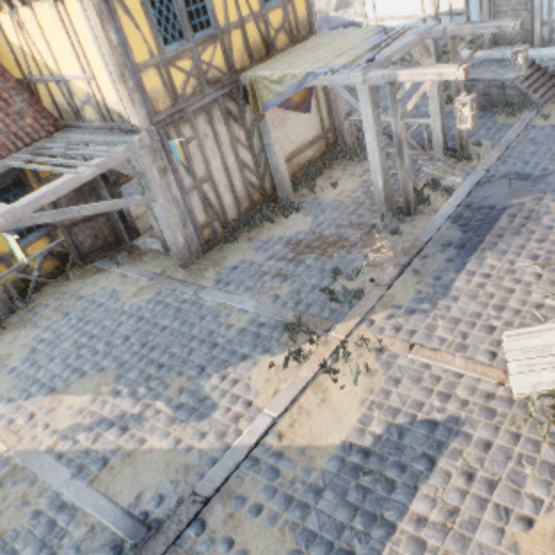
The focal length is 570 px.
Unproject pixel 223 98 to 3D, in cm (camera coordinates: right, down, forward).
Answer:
(-111, -376, 1201)

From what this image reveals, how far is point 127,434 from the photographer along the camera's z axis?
8.48 meters

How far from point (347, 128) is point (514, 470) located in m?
10.5

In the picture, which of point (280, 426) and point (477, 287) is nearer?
point (280, 426)

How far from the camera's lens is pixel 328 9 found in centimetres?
4988

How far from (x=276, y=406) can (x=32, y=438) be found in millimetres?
3874

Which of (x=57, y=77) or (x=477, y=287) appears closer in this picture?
(x=477, y=287)

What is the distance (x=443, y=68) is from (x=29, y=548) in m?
9.25

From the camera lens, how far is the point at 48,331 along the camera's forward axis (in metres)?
11.4

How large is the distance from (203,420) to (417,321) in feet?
11.8

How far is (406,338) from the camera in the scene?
8.63 metres

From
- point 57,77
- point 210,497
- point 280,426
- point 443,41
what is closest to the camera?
point 210,497

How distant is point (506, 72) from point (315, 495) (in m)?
13.1

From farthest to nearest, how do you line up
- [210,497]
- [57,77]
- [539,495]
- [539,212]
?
[57,77], [539,212], [210,497], [539,495]

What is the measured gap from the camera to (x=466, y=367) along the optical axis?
7829mm

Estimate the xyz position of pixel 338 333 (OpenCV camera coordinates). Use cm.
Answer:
(100, 89, 904)

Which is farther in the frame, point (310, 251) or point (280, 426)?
point (310, 251)

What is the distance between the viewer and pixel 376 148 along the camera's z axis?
11083 millimetres

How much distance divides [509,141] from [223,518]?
10.7 metres

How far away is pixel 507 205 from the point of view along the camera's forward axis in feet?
36.1

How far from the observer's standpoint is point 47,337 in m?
11.3

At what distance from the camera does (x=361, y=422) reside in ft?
24.7

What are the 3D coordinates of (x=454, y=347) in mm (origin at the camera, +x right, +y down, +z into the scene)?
(2608, 1025, 8213)
